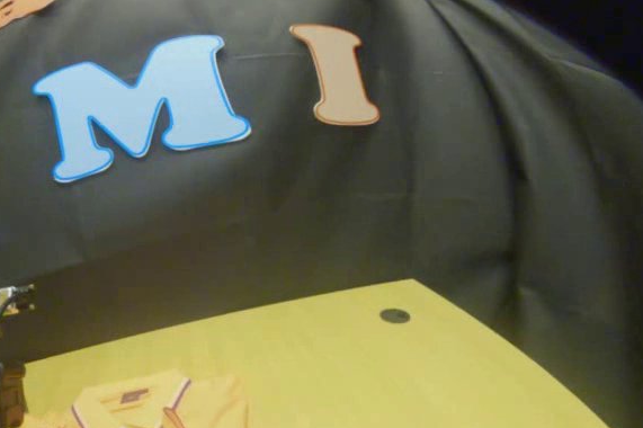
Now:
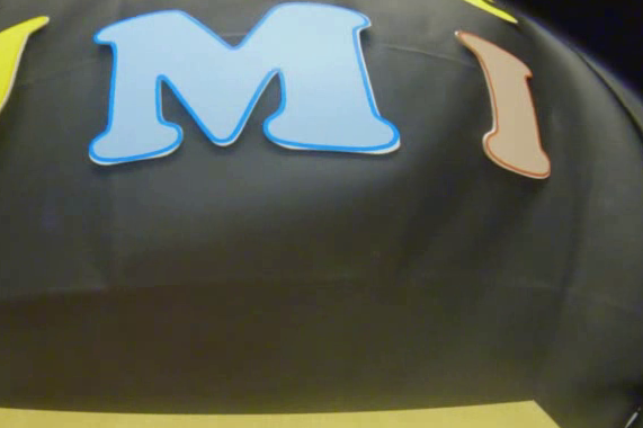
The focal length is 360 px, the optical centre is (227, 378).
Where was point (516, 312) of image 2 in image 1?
[372, 219]
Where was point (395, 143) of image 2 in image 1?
[248, 130]
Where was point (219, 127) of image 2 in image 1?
[134, 146]
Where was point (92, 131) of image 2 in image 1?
[52, 160]
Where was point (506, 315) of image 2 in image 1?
[364, 223]
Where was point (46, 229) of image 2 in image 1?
[36, 229]
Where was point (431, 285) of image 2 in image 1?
[296, 213]
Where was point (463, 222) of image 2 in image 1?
[309, 168]
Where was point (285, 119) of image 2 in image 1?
[175, 132]
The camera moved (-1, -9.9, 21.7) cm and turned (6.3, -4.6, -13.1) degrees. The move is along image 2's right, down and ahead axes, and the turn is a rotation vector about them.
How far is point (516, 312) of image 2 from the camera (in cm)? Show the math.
Match in image 1: (372, 219)
Lens distortion: too large to triangulate
Depth by eye: about 36.4 cm
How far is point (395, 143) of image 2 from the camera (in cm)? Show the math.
Match in image 1: (248, 130)
Lens distortion: too large to triangulate
Depth by eye: about 28.0 cm
